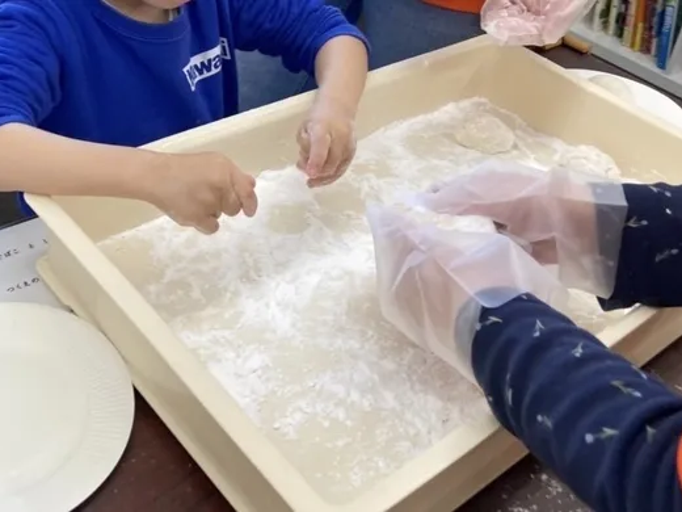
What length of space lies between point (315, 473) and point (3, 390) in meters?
0.20

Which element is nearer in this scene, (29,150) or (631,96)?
(29,150)

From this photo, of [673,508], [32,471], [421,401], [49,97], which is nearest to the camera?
[673,508]

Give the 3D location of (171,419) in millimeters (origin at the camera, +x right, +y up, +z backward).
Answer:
(-104, -100, -521)

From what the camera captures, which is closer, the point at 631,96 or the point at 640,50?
the point at 631,96

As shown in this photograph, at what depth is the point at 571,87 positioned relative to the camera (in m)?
0.82

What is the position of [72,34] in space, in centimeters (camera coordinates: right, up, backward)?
(-22, 18, -69)

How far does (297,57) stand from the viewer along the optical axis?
0.86 metres

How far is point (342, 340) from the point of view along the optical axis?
1.98 ft

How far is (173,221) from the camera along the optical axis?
25.8 inches

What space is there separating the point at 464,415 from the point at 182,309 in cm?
22

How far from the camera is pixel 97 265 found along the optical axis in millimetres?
538

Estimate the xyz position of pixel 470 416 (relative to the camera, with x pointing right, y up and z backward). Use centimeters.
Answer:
(8, -10, -55)

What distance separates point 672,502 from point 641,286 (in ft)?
0.81

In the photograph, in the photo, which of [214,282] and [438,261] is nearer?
[438,261]

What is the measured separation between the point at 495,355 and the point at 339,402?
0.41 feet

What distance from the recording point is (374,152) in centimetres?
79

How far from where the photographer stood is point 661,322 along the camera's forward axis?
59cm

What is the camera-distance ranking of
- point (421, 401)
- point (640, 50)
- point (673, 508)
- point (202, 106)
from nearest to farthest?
point (673, 508), point (421, 401), point (202, 106), point (640, 50)

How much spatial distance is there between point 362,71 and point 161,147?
0.74 feet

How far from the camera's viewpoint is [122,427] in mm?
512

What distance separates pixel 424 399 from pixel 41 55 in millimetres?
396

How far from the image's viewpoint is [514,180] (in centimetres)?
64
